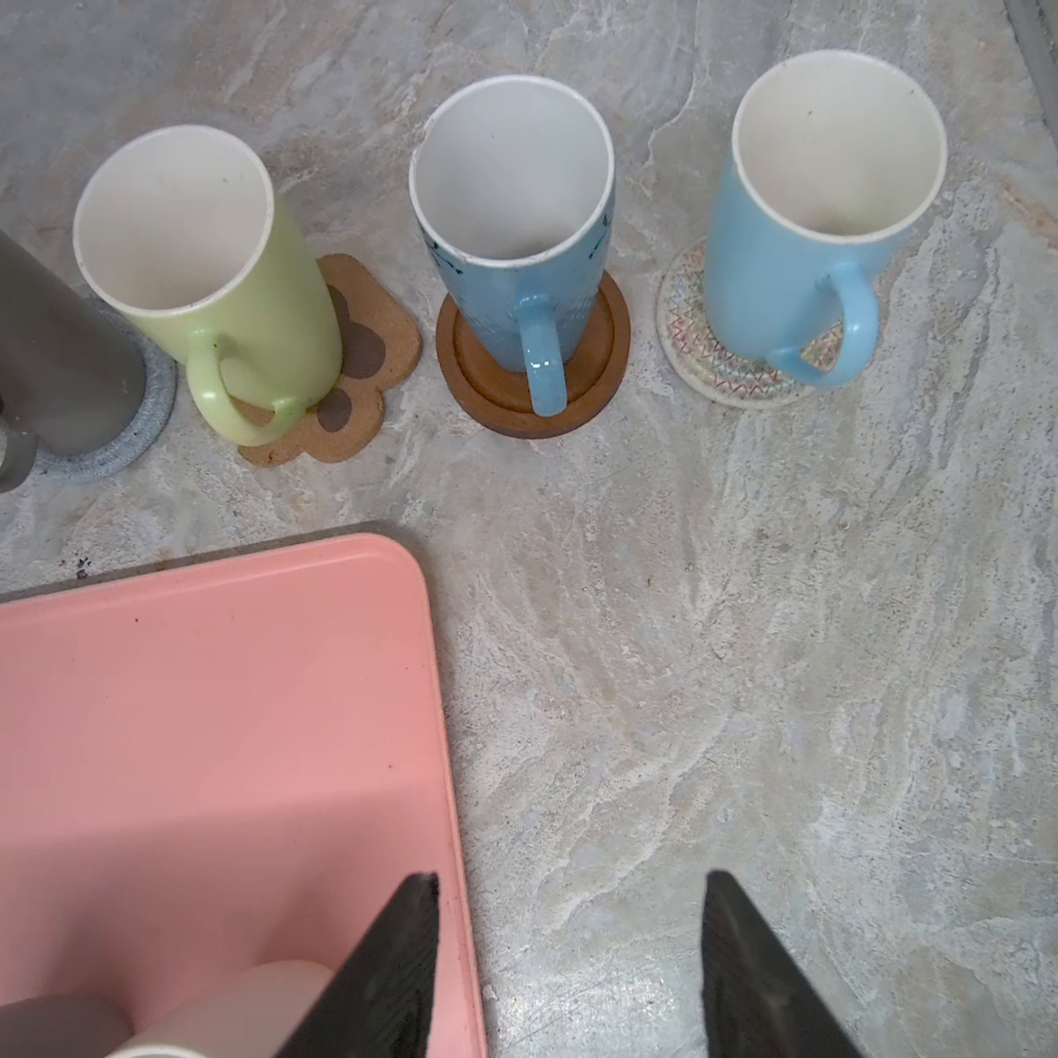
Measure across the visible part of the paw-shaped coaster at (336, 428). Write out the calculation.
Actual size: about 10.4 cm
Opposite edges: (308, 454), (379, 284)
Apparent size = sqrt((379 - 308)^2 + (454 - 284)^2) = 184 px
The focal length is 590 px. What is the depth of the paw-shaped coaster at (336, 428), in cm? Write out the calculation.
Depth = focal length * actual size / apparent size = 590 * 10.4 / 184 = 33.3 cm
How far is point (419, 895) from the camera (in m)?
0.088
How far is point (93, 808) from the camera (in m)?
0.302
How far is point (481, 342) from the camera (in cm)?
33.4
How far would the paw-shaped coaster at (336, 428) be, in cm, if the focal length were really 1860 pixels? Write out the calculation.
Depth = focal length * actual size / apparent size = 1860 * 10.4 / 184 = 105.1 cm
